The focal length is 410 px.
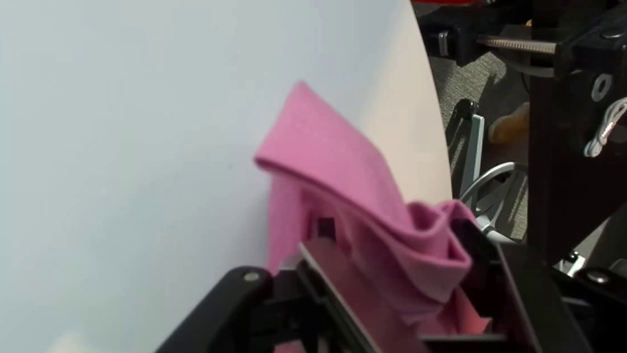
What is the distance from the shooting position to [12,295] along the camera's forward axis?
16.5 cm

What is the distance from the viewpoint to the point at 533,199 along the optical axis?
0.279 metres

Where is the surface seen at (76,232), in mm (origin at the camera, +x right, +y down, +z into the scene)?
(-96, 23, 169)

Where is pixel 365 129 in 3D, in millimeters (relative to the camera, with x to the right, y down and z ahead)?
(28, -26, 224)

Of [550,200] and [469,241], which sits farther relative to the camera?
[550,200]

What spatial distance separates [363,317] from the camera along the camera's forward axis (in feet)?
0.291

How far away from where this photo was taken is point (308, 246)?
0.435 feet

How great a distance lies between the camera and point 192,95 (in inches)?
6.84

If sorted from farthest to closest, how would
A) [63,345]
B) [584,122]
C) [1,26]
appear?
[584,122] → [63,345] → [1,26]

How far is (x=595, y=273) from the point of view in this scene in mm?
119

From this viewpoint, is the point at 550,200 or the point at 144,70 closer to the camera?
the point at 144,70

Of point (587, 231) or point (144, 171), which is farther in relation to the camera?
point (587, 231)

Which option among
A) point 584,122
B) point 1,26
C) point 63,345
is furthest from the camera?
point 584,122

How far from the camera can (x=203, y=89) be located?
0.575 feet

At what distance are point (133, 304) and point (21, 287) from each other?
4.5 centimetres

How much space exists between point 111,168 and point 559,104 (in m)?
0.239

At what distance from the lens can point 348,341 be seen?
0.090m

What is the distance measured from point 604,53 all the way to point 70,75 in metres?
0.237

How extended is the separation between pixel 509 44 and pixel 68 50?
0.688ft

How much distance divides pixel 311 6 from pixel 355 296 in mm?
138

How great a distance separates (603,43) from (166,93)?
0.207m

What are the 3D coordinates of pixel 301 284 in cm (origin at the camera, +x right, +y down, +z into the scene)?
(-0.3, 3.1, 11.8)

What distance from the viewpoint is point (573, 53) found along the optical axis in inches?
8.36
